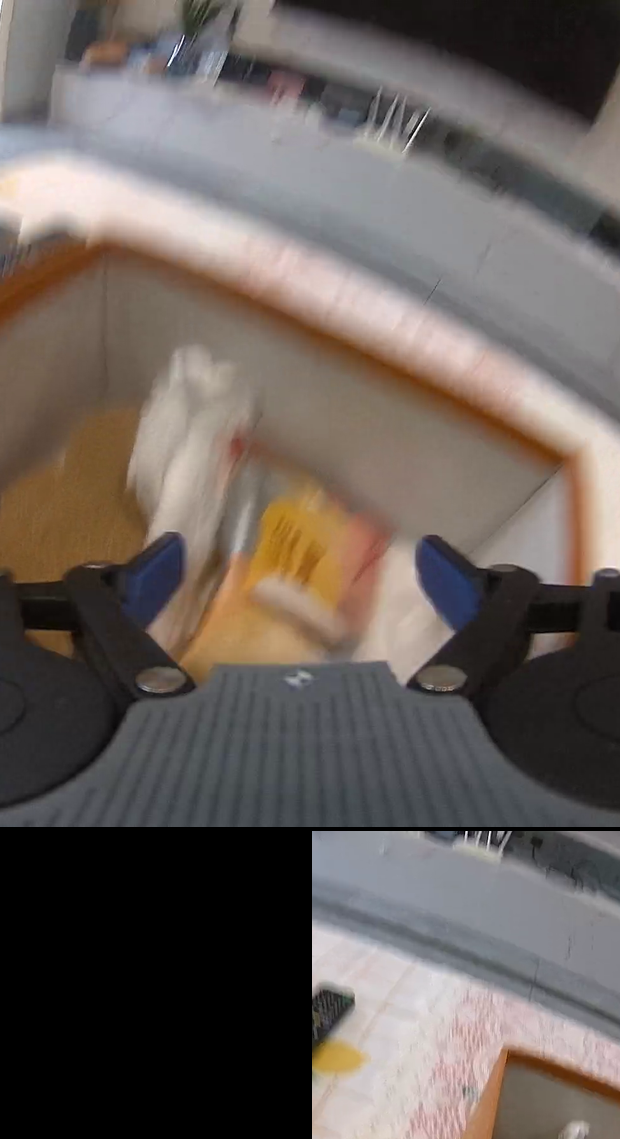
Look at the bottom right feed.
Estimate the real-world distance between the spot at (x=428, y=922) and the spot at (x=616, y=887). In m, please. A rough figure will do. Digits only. 0.8
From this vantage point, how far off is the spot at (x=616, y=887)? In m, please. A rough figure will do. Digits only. 1.7
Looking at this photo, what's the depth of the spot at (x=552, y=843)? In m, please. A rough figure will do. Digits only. 1.7
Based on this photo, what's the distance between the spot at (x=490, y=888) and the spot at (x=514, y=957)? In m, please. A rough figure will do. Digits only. 0.3
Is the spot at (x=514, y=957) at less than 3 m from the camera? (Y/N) Y
